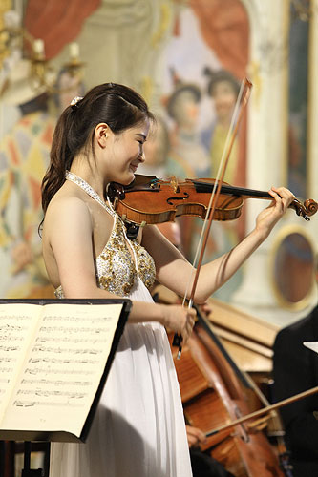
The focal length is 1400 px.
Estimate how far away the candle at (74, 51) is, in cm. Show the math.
Edges: (73, 41), (74, 59)
Real size ≈ 13.8 cm
Size in pixels = √((74 − 73)² + (59 − 41)²) = 18 px
Depth = focal length × real size / size in pixels = 1400 × 13.8 / 18 = 1073.3 cm
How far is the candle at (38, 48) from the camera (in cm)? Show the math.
Edges: (39, 39), (39, 55)
Real size ≈ 13.4 cm
Size in pixels = 55 − 39 = 16 px
Depth = focal length × real size / size in pixels = 1400 × 13.4 / 16 = 1172.5 cm
